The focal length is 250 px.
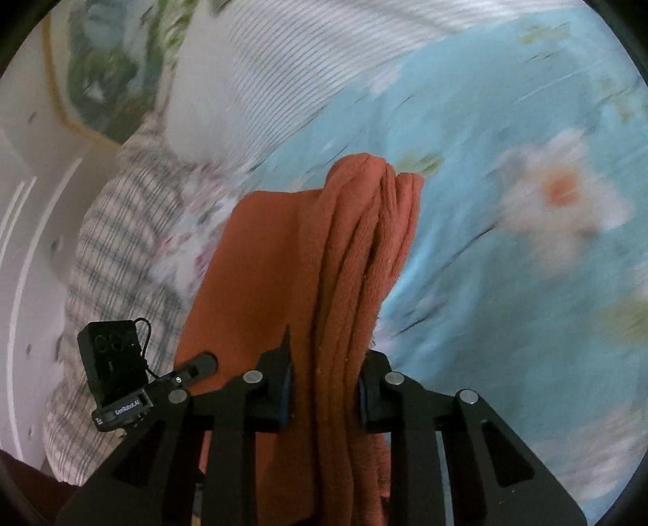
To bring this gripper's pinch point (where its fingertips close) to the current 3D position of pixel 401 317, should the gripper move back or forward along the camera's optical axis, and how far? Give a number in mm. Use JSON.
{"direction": "forward", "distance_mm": 47}

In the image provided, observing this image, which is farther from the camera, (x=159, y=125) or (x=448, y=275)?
(x=159, y=125)

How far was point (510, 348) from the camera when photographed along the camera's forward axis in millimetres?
100

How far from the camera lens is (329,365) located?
84 millimetres

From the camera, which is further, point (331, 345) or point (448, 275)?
point (448, 275)

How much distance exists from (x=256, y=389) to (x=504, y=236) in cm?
16.3

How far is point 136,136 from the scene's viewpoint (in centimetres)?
66.7

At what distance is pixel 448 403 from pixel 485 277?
0.327 feet

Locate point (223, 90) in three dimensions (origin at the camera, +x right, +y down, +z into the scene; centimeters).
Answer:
(-19.7, -35.9, 38.1)

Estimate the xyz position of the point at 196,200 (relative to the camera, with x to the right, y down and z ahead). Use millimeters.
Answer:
(-376, -202, 666)

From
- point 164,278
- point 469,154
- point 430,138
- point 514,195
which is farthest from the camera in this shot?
point 164,278

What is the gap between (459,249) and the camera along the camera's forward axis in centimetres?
15.9

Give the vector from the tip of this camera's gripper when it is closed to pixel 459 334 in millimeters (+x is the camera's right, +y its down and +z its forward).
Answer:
(85, 5, 5)

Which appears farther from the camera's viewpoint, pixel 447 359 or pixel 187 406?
pixel 447 359

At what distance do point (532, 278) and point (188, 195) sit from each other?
868 millimetres

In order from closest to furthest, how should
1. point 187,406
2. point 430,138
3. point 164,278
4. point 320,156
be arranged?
point 187,406
point 430,138
point 320,156
point 164,278

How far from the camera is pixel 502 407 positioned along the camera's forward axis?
86 mm

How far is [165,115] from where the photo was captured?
53.8 cm

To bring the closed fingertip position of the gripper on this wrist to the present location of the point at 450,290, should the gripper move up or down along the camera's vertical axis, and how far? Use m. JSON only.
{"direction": "up", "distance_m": 0.021}

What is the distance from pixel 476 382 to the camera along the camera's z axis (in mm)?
108

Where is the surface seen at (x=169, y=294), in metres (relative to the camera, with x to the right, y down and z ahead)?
(-0.466, 0.082, 0.660)

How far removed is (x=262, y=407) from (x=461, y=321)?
127 mm

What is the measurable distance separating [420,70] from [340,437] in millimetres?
363

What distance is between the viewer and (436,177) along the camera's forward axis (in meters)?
0.189

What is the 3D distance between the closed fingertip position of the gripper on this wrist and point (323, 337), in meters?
0.042

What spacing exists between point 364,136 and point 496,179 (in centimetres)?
18.7

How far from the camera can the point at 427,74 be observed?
8.41 inches
